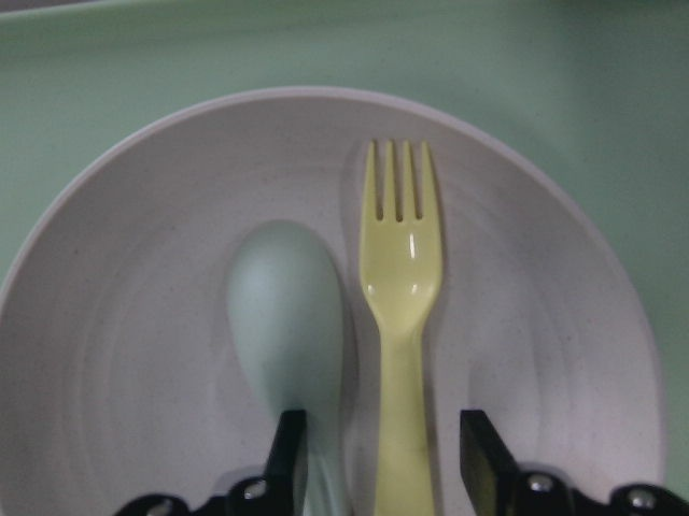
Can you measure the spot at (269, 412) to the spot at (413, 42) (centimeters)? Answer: 12.5 cm
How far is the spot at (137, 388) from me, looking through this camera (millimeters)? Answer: 168 mm
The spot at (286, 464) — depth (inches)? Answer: 5.0 in
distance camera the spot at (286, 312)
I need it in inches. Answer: 5.8 in
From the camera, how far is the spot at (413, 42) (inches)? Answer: 6.2 in
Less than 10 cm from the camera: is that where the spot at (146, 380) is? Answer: nope
